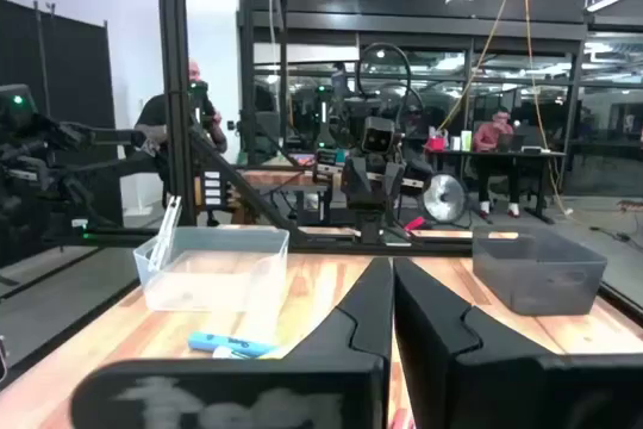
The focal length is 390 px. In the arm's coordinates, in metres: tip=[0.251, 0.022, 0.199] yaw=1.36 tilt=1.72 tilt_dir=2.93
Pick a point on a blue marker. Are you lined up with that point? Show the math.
Blue marker: at (204, 341)
Spot straight below the gripper: below the image
Gap right in the image ≈ -0.188 m
Gap up in the image ≈ 0.290 m
Image right, in the arm's axes = (cos(yaw), sin(yaw)) = (cos(1.36), sin(1.36)) = (0.209, 0.978)
Image up, in the arm's axes = (-sin(yaw), cos(yaw)) = (-0.978, 0.209)
Move = gap right · image right + gap up · image up = -0.188 · (0.209, 0.978) + 0.290 · (-0.978, 0.209) = (-0.323, -0.123) m
Target = tip + move = (0.251, 0.022) + (-0.323, -0.123) = (-0.072, -0.101) m
Distance to move = √((-0.323)² + (-0.123)²) = 0.346 m
Lined up (within 0.02 m)? 0.346 ≥ 0.02, so no
